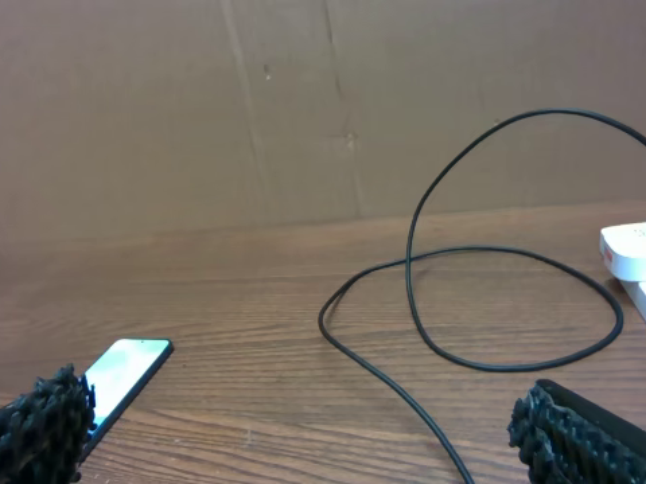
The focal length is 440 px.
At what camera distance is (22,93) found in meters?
0.74

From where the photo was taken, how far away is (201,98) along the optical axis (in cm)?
64.9

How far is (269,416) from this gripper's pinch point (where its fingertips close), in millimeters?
270

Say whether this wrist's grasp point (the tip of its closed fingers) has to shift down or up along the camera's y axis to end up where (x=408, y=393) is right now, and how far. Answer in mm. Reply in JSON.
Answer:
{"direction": "down", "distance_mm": 81}

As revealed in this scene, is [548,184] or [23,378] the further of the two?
[548,184]

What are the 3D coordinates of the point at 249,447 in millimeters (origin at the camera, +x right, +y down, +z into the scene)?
(-54, 150, 318)

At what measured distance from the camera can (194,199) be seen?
2.401 feet

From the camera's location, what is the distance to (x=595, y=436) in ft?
0.24

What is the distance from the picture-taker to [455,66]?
0.54m

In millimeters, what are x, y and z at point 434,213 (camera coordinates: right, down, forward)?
(157, -41, 622)

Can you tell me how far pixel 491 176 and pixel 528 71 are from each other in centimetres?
13.3

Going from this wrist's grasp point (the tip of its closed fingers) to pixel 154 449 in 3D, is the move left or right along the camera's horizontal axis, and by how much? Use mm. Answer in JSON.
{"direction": "left", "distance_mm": 128}

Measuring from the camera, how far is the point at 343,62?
570 mm

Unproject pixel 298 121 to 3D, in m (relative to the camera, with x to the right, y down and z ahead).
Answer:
(-0.036, -0.172, 0.623)

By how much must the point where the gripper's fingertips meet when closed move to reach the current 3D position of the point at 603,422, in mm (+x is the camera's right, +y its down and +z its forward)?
(49, -4, -21)

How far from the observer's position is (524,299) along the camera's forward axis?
0.41 m

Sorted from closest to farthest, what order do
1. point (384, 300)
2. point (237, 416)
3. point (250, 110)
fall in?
point (237, 416) → point (384, 300) → point (250, 110)

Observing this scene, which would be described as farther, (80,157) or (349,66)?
(80,157)

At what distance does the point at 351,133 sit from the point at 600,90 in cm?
30.0

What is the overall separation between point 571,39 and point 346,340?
41.8 cm

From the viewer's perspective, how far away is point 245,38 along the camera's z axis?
0.59m

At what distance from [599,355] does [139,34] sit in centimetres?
68.9

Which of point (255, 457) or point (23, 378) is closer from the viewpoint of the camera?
point (255, 457)

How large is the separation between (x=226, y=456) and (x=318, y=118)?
1.469 feet

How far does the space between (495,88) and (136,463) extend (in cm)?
54.1

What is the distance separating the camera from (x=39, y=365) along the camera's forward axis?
473mm

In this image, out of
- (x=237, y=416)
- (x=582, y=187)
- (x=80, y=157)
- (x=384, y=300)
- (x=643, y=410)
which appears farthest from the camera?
(x=80, y=157)
